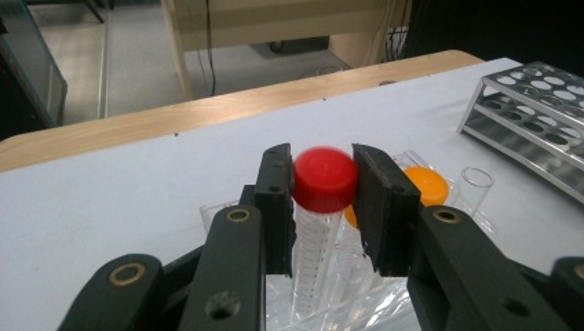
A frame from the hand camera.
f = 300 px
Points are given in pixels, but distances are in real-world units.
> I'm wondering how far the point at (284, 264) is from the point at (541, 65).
16.5 inches.
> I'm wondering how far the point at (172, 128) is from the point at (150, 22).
116.3 inches.
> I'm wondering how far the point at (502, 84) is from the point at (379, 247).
12.4 inches.
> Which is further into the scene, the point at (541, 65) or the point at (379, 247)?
The point at (541, 65).
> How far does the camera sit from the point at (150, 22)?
109.3 inches.
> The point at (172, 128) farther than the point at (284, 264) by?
12.0 inches.
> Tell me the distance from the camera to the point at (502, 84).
12.1 inches.
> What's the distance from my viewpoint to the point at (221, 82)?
75.0 inches.
